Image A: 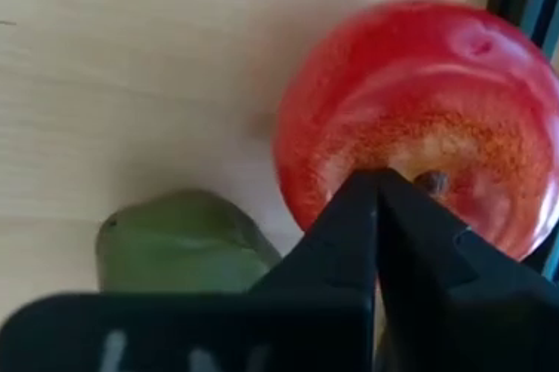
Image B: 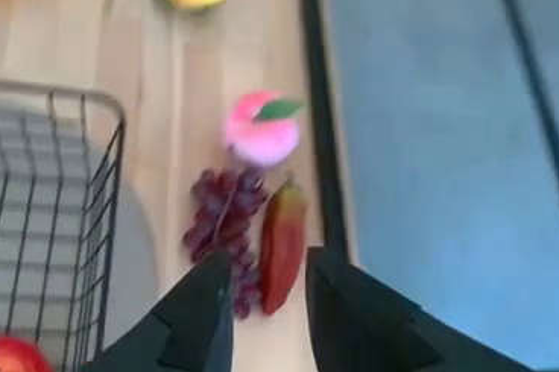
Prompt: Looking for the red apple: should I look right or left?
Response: left

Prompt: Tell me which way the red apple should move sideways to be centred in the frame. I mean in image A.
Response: left

